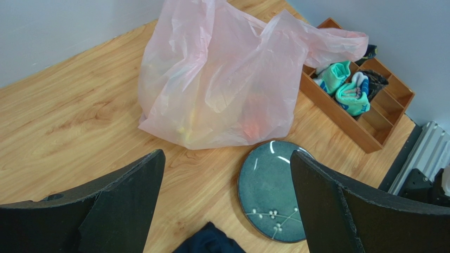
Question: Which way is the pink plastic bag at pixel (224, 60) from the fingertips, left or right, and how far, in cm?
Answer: Maybe 0.8 centimetres to the left.

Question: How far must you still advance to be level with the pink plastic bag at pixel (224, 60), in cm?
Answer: That'd be 23.5 centimetres.

